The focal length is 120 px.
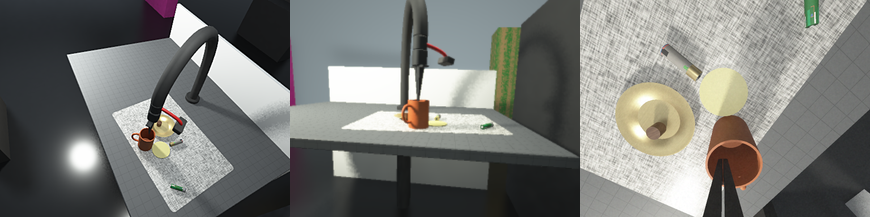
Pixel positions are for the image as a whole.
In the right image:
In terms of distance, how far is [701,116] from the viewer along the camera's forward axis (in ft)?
0.795

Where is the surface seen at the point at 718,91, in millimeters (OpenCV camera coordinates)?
(-13, -32, 225)

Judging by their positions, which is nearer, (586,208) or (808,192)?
(586,208)

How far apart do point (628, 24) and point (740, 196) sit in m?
0.417

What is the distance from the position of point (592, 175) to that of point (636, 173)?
0.101 m

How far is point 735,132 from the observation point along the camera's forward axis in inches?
6.60

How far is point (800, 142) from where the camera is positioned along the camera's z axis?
0.258 meters

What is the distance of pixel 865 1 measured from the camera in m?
0.192

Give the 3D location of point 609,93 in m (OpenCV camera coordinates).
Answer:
(-0.220, -0.029, 0.230)

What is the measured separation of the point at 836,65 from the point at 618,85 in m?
0.403

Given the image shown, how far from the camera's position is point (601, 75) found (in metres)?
0.222

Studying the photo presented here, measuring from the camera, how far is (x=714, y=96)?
0.748ft

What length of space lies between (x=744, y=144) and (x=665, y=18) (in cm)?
26.3

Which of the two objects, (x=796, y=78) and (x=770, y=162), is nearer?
(x=796, y=78)

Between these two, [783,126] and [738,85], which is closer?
[738,85]

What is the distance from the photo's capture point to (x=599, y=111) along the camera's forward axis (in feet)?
0.786

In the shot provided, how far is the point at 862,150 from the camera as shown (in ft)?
3.247
